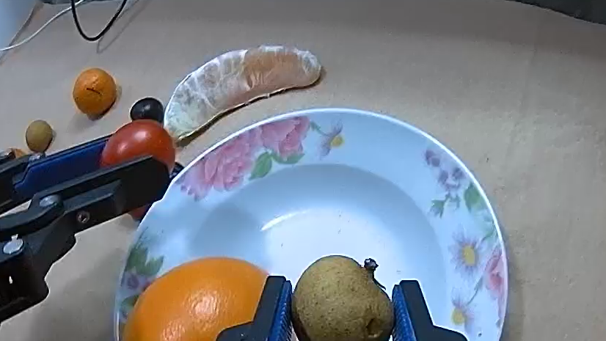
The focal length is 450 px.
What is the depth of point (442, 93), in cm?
25.5
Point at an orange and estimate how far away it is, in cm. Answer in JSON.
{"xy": [95, 90], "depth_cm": 30.8}
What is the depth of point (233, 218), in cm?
23.1
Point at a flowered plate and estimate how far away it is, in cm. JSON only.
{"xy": [298, 189], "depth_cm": 23.0}
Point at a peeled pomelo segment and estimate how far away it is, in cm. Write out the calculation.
Pixel: (237, 77)
Opposite edges: (165, 115), (308, 51)
Size in the image = √((308 - 165)² + (115 - 51)²) = 157 px
Actual size ≈ 10.1 cm
Depth = focal length × actual size / size in the image = 450 × 10.1 / 157 = 28.9 cm
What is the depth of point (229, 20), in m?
0.345
